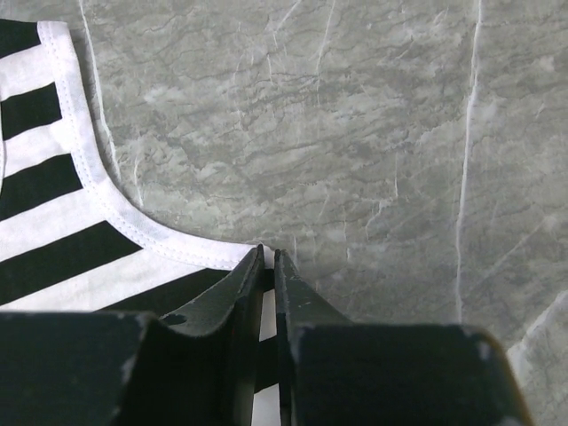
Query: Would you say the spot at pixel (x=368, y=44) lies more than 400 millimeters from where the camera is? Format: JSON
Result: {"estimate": false}
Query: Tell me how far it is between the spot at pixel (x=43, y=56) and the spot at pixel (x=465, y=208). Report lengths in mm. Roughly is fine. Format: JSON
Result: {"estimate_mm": 223}
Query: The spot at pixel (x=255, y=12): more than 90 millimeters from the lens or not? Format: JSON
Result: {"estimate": true}
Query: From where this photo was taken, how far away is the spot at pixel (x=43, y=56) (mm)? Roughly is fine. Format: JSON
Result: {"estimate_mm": 176}
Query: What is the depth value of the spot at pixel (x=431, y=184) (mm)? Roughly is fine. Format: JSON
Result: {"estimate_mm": 165}
